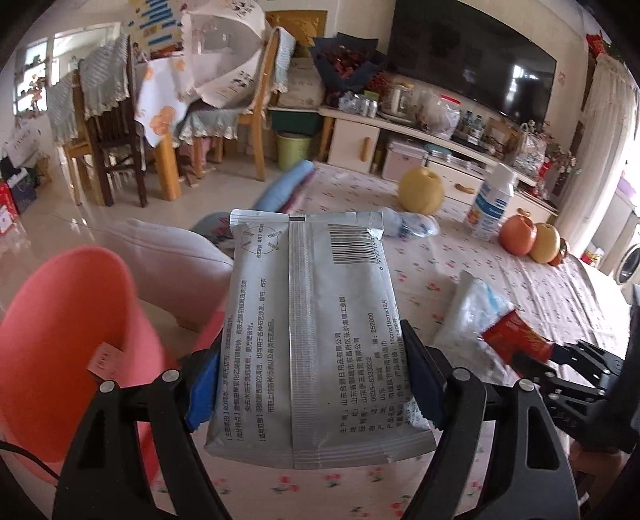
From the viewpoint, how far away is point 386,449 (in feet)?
0.219

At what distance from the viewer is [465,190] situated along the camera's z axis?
1228mm

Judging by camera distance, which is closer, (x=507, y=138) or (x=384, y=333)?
(x=384, y=333)

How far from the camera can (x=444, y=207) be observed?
41.9 cm

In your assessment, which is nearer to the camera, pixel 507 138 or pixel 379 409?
pixel 379 409

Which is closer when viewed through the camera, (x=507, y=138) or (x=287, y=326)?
(x=287, y=326)

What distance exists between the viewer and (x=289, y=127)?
1.311 meters

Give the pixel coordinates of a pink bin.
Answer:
[68,320]

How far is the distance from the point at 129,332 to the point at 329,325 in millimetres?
127

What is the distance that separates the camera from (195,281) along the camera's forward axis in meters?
0.248

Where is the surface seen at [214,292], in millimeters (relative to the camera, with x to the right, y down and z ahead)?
(-110, 33, 247)

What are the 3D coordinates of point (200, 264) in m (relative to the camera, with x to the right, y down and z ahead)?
(-0.126, 0.003, 0.245)

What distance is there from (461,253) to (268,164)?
4.772ft

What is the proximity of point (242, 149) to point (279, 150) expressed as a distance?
0.401 m

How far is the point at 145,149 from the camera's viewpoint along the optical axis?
3.184 feet

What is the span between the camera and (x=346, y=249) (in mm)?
122

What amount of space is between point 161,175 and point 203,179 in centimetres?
32.6

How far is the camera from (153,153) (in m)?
1.009

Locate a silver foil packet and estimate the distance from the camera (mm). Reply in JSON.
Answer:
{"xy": [308, 304], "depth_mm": 103}
